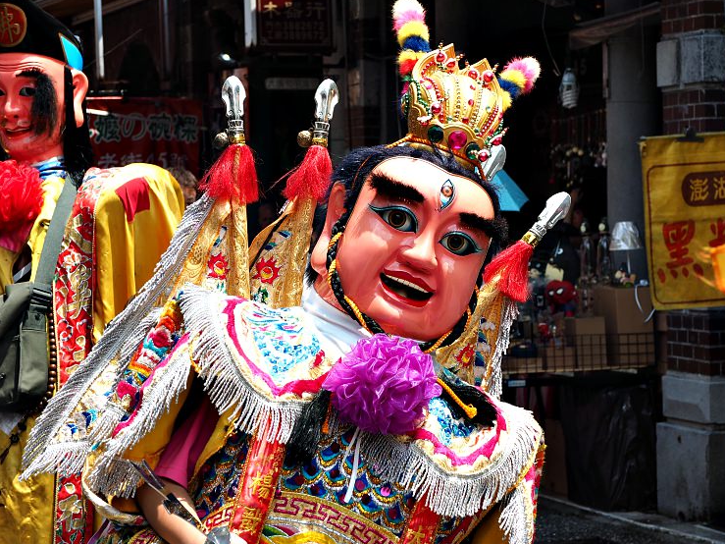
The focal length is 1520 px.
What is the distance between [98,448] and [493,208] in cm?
101

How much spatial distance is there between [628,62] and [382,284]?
740cm

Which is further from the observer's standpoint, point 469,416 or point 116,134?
point 116,134

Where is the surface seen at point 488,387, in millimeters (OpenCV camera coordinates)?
(299, 275, 3607)

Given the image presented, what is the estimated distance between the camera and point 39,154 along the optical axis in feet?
16.4

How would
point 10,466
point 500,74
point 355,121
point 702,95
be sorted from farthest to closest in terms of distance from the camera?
point 355,121, point 702,95, point 10,466, point 500,74

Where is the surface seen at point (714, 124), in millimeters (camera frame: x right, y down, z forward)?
(2030, -851, 8720)

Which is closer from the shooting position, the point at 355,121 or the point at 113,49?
the point at 355,121

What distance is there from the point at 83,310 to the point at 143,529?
1.60 meters

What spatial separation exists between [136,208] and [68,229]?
0.74 ft

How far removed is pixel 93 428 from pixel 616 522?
241 inches

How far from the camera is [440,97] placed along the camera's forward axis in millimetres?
3385

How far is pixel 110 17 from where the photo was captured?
2185 cm

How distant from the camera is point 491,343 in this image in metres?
3.63

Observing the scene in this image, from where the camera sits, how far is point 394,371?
120 inches

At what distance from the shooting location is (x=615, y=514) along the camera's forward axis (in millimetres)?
9140

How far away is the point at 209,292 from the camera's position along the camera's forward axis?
3336 mm

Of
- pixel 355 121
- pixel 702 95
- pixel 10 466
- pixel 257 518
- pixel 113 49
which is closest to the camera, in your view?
pixel 257 518

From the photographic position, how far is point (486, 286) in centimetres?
364

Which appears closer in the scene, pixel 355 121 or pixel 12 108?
pixel 12 108

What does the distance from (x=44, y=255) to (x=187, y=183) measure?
8728 mm

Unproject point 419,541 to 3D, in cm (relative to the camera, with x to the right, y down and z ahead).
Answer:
(12, 56, 314)

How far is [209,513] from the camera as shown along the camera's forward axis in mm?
3183
